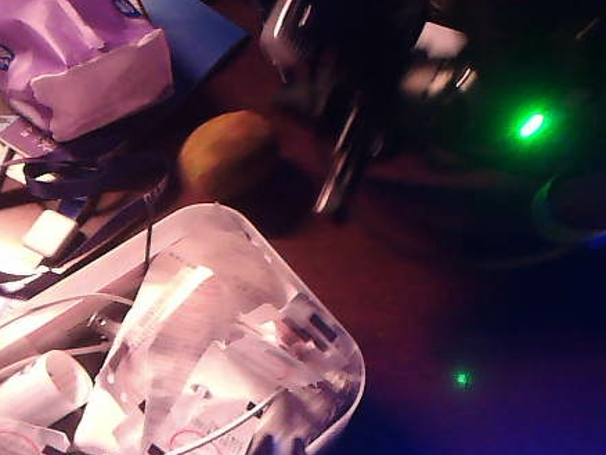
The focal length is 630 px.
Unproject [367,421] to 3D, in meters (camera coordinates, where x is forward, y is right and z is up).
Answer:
(0.401, 0.041, -0.122)

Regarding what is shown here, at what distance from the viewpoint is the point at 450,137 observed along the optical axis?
351 mm

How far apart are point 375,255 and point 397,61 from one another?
15.3 centimetres

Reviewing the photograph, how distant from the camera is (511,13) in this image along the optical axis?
0.281 m

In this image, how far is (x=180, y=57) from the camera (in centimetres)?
52.6

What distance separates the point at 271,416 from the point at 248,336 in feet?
0.132

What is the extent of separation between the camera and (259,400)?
314mm

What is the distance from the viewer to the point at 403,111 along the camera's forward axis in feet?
1.174

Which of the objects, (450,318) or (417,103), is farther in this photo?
(450,318)

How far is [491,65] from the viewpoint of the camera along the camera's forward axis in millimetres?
305

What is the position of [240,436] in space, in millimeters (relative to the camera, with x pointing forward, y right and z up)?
(309, -30, -99)

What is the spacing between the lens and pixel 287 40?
0.323m

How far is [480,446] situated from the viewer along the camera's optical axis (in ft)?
1.307

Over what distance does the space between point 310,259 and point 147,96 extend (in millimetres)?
173

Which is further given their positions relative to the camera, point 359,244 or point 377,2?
point 377,2

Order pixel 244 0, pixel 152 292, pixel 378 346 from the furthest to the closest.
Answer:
pixel 244 0, pixel 378 346, pixel 152 292

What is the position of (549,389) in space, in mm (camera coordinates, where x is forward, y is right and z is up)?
(419, 165, -108)

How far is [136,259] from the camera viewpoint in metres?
0.360

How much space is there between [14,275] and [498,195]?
1.164ft

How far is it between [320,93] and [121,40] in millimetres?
161

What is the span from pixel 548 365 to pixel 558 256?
8.9 centimetres

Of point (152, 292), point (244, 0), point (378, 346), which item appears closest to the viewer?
point (152, 292)
